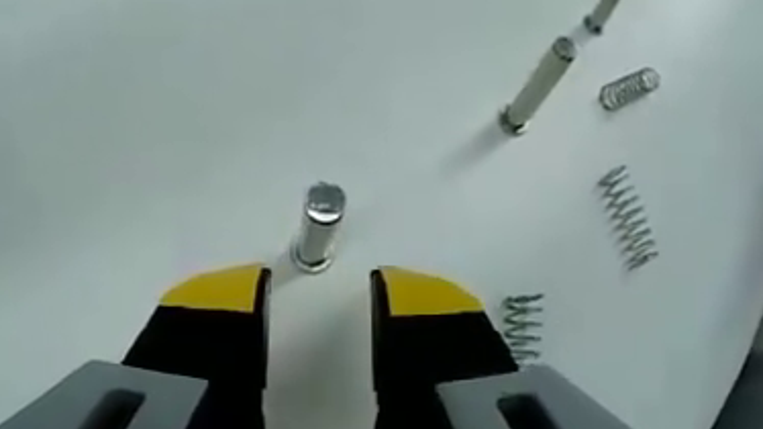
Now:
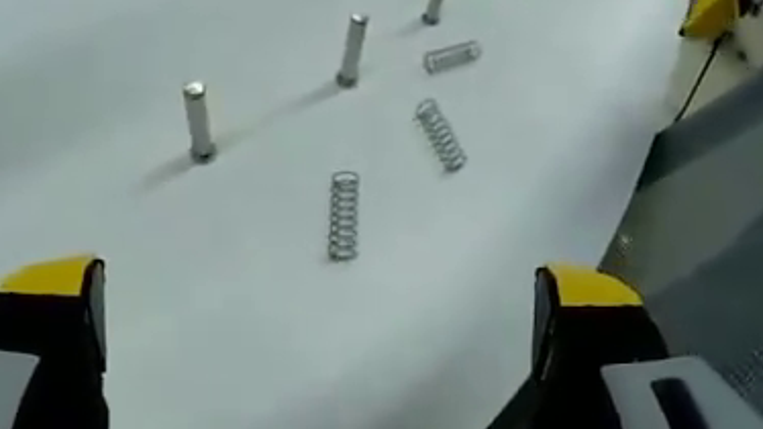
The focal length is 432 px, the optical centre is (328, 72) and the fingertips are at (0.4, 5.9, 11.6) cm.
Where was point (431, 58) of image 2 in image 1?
[608, 91]
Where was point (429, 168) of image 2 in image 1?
[615, 259]
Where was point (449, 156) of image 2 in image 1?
[638, 242]
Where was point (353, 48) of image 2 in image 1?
[543, 88]
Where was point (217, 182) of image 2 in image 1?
[339, 295]
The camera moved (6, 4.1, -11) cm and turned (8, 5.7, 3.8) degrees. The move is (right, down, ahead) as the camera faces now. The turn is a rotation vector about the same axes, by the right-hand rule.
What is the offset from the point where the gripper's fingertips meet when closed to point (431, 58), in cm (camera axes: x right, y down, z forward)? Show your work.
Same point in image 1: (608, 91)
Lens distortion: too large to triangulate
Depth ≈ 33.1 cm
Right of the camera = (x - centre x) · depth / focal length = (431 - 328) · 33.1 / 432 = 7.9 cm
Down from the camera = (y - centre y) · depth / focal length = (58 - 72) · 33.1 / 432 = -1.1 cm
From the fingertips = (right, down, depth) - fingertips = (7.9, -1.1, 33.1) - (0.4, 5.9, 11.6) = (7.5, -7.0, 21.5) cm
Would the fingertips close on that exact spot? no
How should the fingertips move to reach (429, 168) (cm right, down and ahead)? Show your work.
Same point in image 1: (615, 259)
Lens distortion: too large to triangulate
Depth ≈ 26.4 cm
Right of the camera ≈ 6.4 cm
Down from the camera ≈ 6.1 cm
From the fingertips = (right, down, depth) - fingertips = (6.4, 6.1, 26.4) - (0.4, 5.9, 11.6) = (6.0, 0.2, 14.8) cm
Would the fingertips close on that exact spot? no
